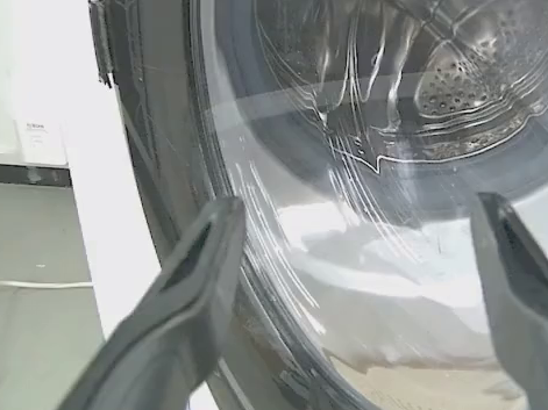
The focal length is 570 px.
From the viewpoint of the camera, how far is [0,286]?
97.2 cm

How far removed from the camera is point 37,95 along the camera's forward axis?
114.4 centimetres

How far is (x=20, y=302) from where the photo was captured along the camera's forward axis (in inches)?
36.93

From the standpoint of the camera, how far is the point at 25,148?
120.8 cm

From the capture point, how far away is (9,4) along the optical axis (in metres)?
1.07

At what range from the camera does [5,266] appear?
1022 millimetres

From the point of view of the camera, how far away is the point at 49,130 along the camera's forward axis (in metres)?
1.17

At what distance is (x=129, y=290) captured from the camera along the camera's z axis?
1.933ft
